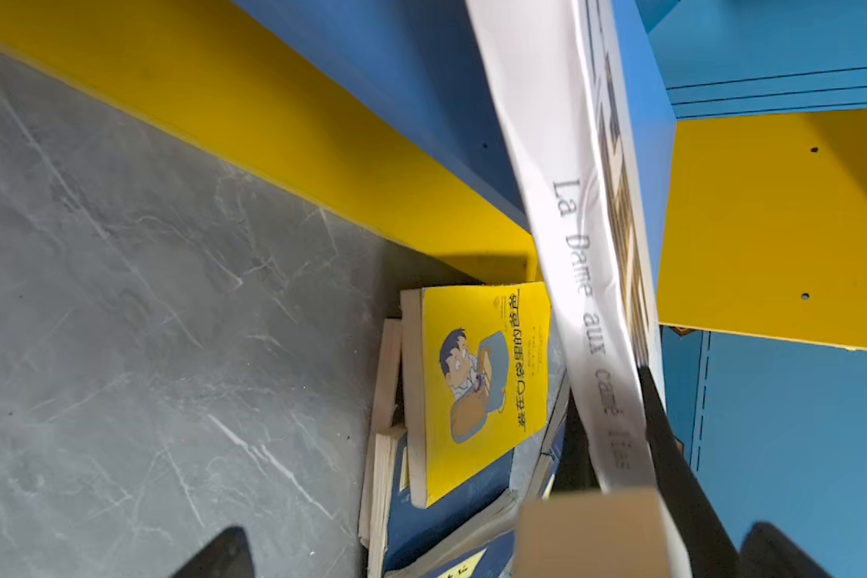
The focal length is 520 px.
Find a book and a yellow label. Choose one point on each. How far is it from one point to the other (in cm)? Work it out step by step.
Book: pixel (475, 331), depth ≈ 42.5 cm
Yellow label: pixel (459, 571), depth ≈ 41.7 cm
Offset across the image ≈ 18.0 cm
Depth offset = 42.5 - 41.7 = 0.8 cm
Straight-line distance = sqrt(offset across the image^2 + depth offset^2) = sqrt(18.0^2 + 0.8^2) = 18.0 cm
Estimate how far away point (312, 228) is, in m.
0.32
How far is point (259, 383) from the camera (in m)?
0.30
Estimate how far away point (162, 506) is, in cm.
25.4
